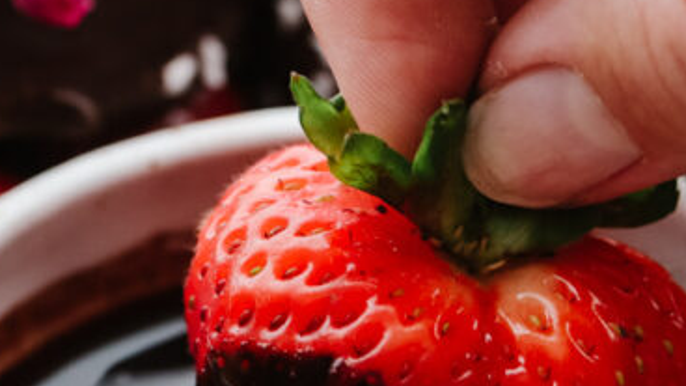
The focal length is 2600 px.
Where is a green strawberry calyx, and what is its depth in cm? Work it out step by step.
Position in the image: (452, 187)
Edges: (302, 131), (649, 224)
Span in the image = sqrt((649 - 302)^2 + (224 - 131)^2) = 359 px
True span ≈ 2.4 cm
Depth = focal length * true span / span in the image = 2600 * 2.4 / 359 = 17.4 cm
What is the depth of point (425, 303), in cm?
17.3
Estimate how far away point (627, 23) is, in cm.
16.4
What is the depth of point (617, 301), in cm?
17.8
